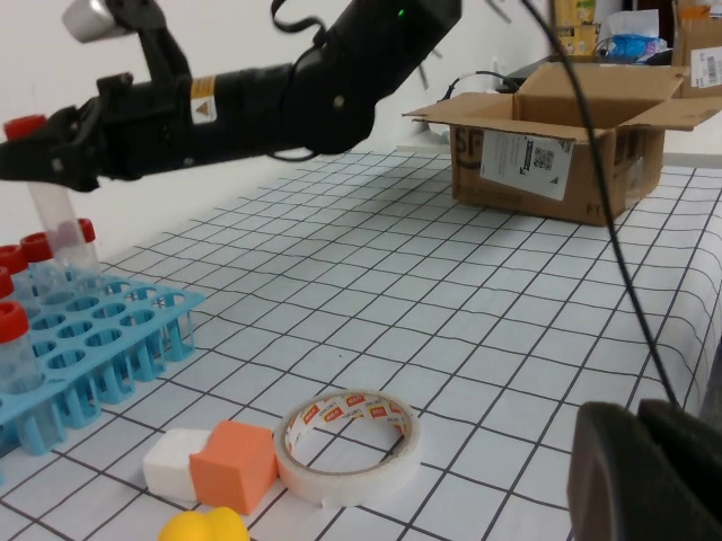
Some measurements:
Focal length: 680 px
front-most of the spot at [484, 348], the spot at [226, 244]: The spot at [484, 348]
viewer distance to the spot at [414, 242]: 30 inches
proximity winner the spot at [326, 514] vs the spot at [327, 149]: The spot at [326, 514]
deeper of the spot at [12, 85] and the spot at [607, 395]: The spot at [12, 85]
